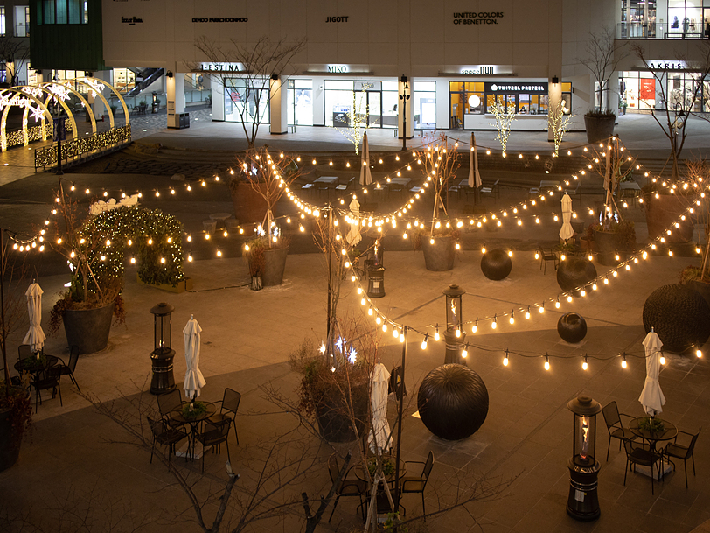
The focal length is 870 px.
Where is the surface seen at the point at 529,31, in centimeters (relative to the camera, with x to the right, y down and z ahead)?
(739, -997, 3664)

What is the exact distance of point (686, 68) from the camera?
39401 mm

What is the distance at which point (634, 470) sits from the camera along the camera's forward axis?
10.9 metres

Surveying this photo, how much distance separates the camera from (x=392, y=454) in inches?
403

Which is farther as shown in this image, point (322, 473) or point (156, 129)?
point (156, 129)

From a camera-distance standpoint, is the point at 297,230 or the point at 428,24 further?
the point at 428,24

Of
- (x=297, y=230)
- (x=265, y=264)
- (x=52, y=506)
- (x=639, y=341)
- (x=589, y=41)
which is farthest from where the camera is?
(x=589, y=41)

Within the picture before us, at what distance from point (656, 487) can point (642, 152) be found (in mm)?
24156

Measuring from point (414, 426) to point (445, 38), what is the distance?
93.5 feet

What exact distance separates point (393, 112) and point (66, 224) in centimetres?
2923

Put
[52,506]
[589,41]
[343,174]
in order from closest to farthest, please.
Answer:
[52,506], [343,174], [589,41]

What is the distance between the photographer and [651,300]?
14.3m

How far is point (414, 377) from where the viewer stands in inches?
547

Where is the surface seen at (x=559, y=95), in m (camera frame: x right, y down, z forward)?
(8.60, -7.18, 36.41)

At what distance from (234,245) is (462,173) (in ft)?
40.0

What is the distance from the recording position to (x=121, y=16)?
4292 centimetres

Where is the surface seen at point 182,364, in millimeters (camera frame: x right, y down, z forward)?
(-2898, 1644, 14579)

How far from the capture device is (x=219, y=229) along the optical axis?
2274 cm

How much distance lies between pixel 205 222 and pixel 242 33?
20.7 meters

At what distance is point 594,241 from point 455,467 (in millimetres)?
10154

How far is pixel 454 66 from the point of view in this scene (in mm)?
38239

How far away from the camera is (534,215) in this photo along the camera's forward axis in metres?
24.7

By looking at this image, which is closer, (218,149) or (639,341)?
(639,341)
